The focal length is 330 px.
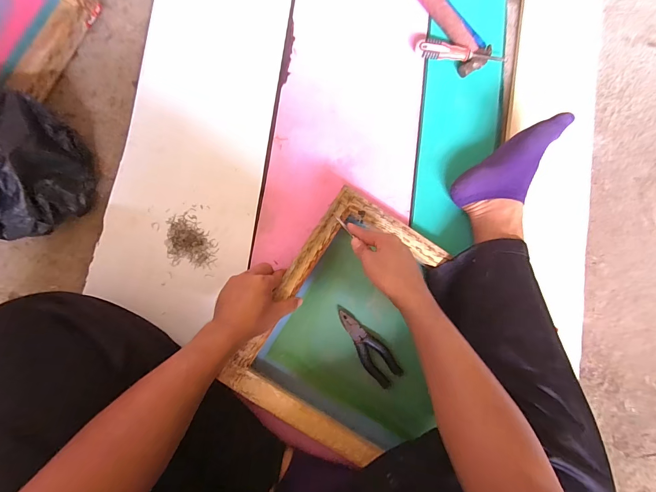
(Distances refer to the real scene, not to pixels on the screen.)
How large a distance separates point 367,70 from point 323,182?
9.43 inches

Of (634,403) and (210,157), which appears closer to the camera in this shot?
(210,157)

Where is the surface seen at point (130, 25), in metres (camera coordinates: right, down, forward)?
(-0.345, -0.385, 0.581)

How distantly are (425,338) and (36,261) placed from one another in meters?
0.599

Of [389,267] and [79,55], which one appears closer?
[389,267]

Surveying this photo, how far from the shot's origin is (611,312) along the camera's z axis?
66.2 cm

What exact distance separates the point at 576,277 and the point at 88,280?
885 millimetres

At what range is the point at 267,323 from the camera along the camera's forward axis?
48.7 centimetres

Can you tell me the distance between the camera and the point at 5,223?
1.520 ft

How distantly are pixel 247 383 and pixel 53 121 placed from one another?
1.570 feet

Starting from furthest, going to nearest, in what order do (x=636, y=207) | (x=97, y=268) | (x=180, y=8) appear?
(x=636, y=207) > (x=180, y=8) > (x=97, y=268)

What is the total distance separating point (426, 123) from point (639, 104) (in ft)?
1.650

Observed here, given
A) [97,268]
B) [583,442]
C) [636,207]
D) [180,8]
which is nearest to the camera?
[583,442]

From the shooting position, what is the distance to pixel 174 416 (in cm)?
35.8

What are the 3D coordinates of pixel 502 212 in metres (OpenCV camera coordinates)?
(0.299, -0.057, 0.571)

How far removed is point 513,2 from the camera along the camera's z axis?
27.84 inches

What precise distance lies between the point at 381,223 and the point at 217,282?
0.292m

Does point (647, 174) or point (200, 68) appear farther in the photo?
point (647, 174)

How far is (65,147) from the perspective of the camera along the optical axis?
1.639 ft

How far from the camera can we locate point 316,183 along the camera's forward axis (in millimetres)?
599

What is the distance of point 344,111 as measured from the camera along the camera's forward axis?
0.617m

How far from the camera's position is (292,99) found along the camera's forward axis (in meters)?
0.600

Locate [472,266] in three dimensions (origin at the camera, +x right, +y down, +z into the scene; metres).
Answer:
(0.245, 0.035, 0.566)
